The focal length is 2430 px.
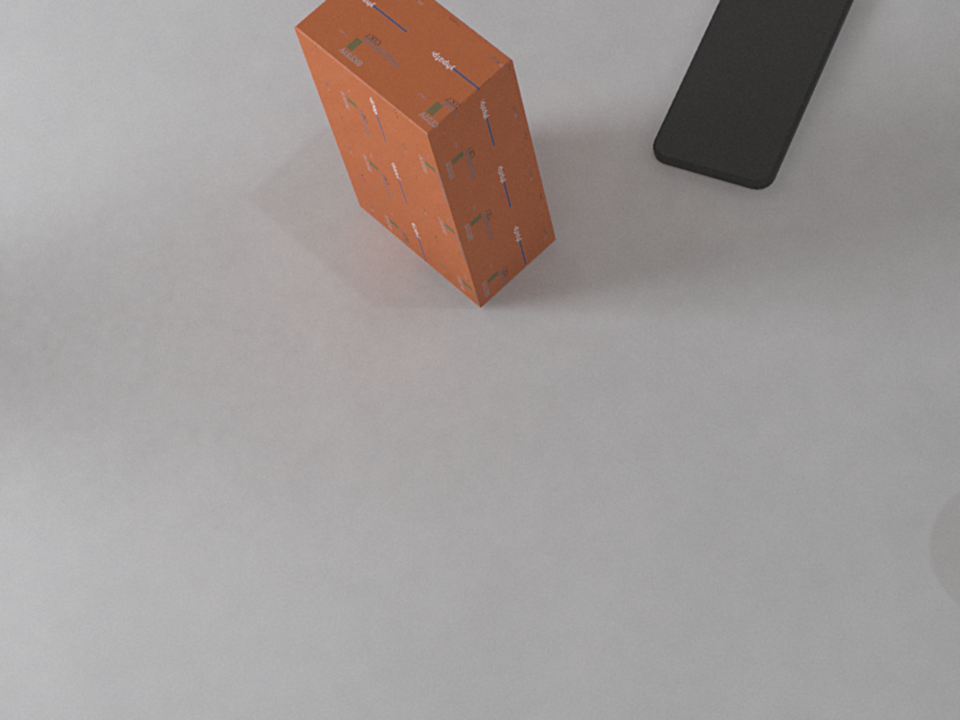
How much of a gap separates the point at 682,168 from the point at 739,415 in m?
0.17

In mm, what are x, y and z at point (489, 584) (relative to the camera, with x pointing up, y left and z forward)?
(-123, -5, 1329)

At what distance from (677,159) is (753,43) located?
0.09m

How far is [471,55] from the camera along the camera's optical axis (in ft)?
4.18

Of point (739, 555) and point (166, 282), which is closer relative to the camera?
point (739, 555)

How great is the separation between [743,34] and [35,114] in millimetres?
446

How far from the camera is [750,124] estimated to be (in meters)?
1.44

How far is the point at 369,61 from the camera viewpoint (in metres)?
1.28

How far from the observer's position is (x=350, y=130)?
4.456ft

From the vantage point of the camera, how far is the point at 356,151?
137.9cm

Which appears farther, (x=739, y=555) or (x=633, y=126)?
(x=633, y=126)

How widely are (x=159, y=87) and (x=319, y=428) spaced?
0.894ft

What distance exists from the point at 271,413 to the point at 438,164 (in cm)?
20.6

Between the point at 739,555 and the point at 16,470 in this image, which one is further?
the point at 16,470

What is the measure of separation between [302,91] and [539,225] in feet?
0.66

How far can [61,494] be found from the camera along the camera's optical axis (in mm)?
1397

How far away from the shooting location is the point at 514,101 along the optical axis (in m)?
1.30

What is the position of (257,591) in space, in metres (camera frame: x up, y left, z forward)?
(-0.129, 0.124, 1.348)

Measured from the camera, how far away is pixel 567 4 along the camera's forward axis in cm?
150.8

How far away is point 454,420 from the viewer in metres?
1.38

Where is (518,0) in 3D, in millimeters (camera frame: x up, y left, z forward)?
(224, -24, 1515)
